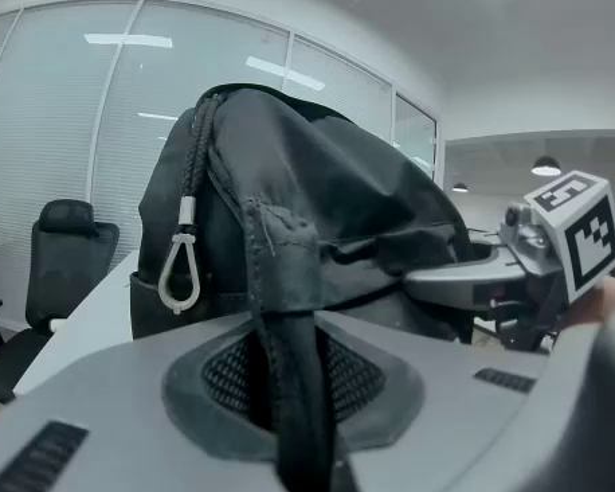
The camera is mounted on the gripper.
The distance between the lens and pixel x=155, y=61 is 658 millimetres.
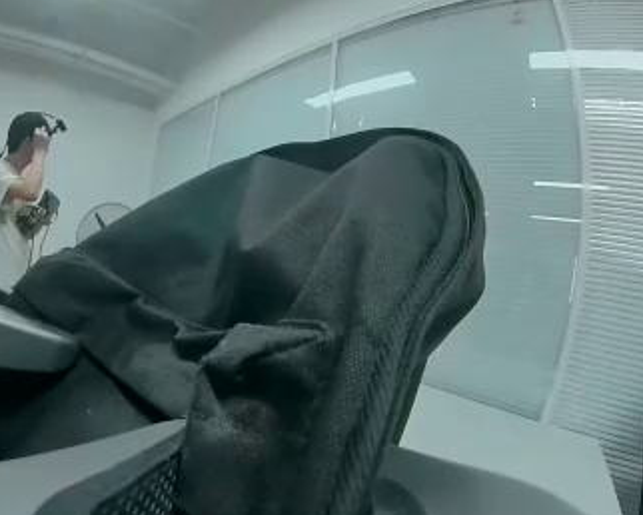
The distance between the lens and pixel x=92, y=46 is 1964 millimetres.
